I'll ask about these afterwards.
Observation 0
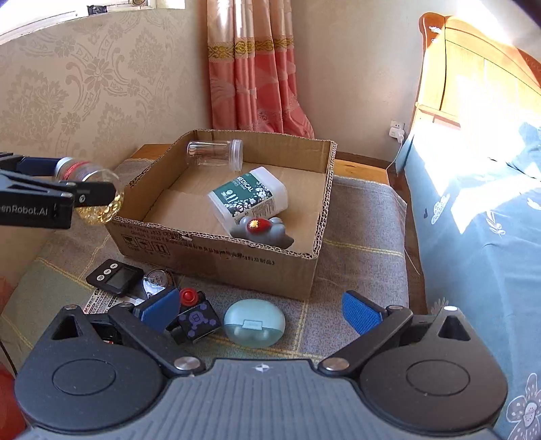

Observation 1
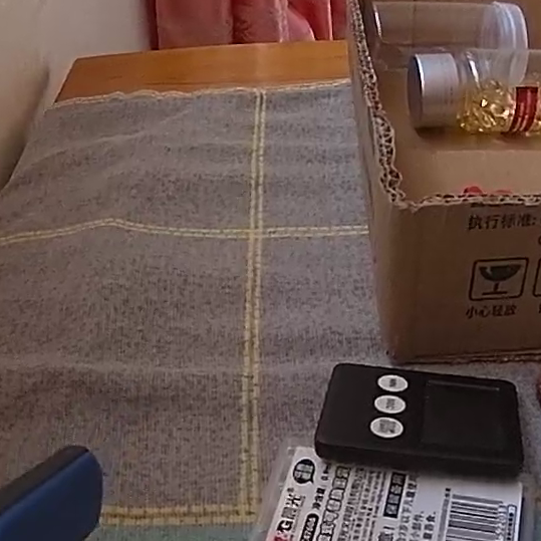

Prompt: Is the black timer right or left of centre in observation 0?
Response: Left

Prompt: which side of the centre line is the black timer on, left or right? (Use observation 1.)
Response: Right

